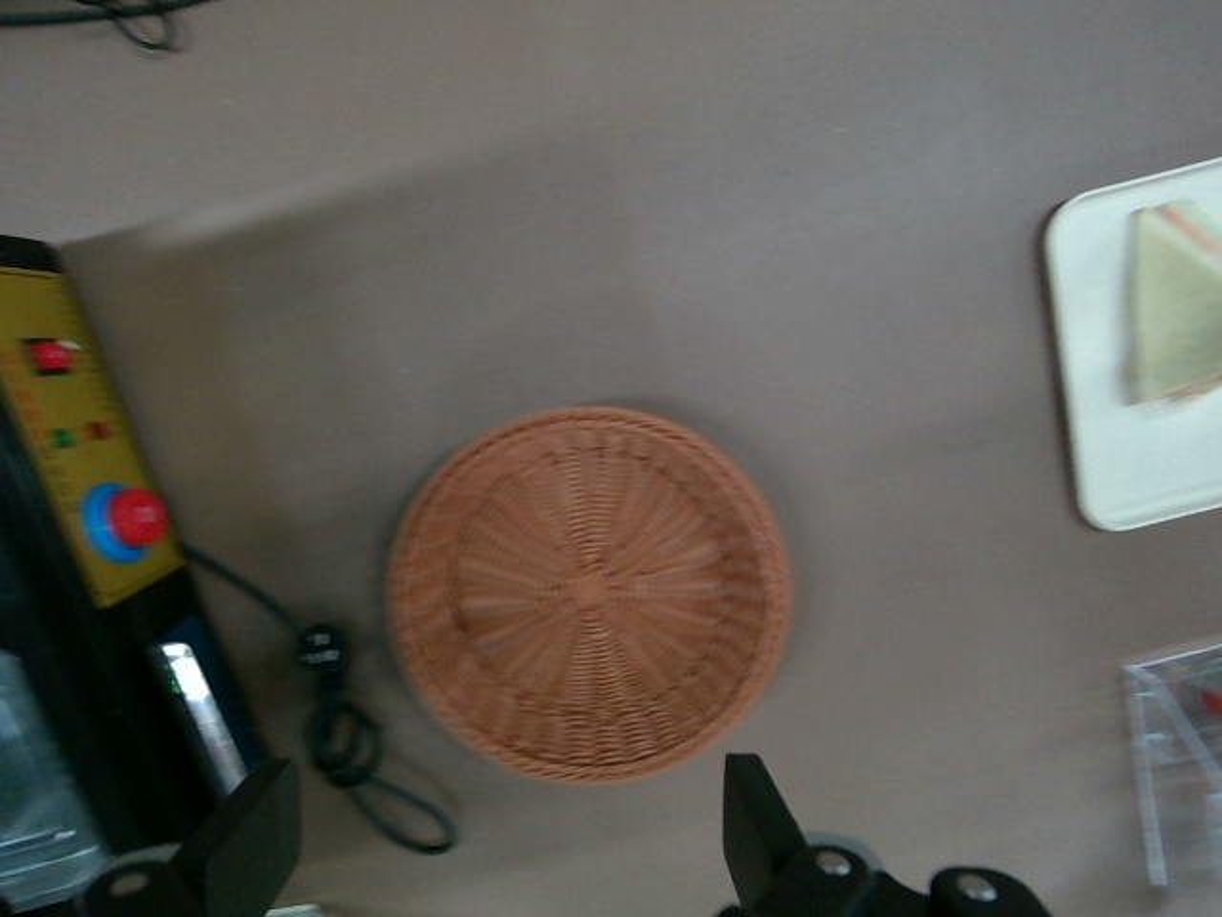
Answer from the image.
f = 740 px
1. how far is it the tray at (1127, 478) to the sandwich at (1169, 302)
Straight line: 13.8 centimeters.
2. Tell me the width of the basket in the real world.
Somewhere near 29.6 centimeters.
3. i need the depth for the tray
Roughly 58.8 centimeters from the viewpoint.
